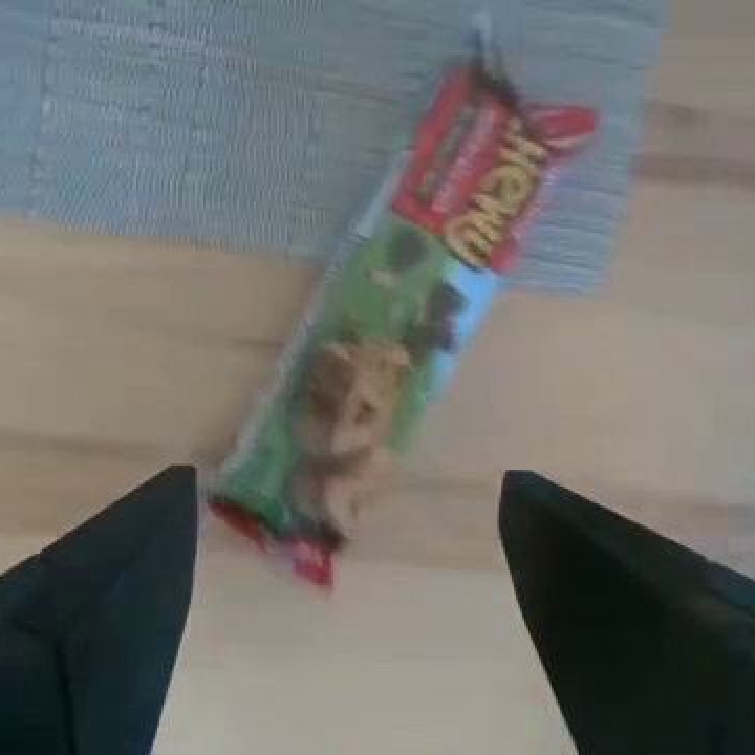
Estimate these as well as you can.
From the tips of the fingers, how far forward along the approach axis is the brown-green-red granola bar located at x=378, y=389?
3.7 cm.
